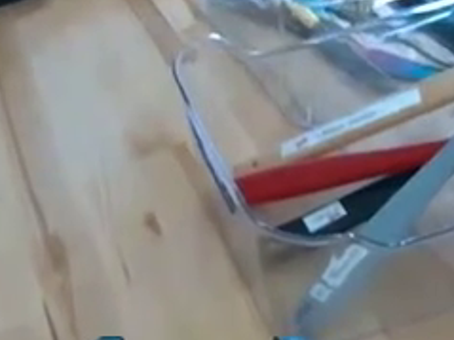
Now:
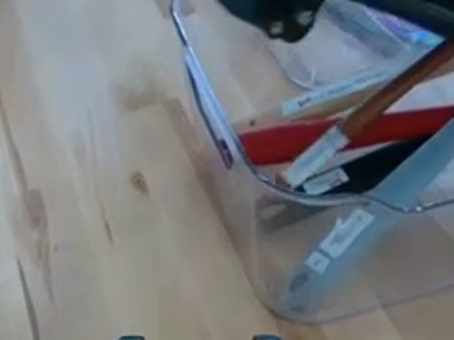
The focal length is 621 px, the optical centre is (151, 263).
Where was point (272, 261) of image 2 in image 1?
[279, 292]
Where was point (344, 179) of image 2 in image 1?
[342, 213]
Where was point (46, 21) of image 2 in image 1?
[58, 75]
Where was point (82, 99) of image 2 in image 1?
[95, 147]
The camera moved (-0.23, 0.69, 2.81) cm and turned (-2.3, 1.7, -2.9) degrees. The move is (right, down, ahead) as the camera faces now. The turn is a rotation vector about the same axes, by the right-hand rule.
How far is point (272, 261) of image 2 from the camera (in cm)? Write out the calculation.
Same point in image 1: (279, 292)
Lens distortion: small
With the camera's turn undone = (279, 292) rotated by (2.3, -1.7, 2.9) degrees = (259, 273)
Shift in x = 259 - 272 = -13 px
Pixels from centre = 259 - 151 = 108 px
Depth = (focal length · move right - pixels from centre · move ahead) / shift = (621 · (-0.23) - 108 · 2.81) / (-13) = (-142.83 - 303.48) / (-13) = -446.31 / (-13) = 34.3 cm
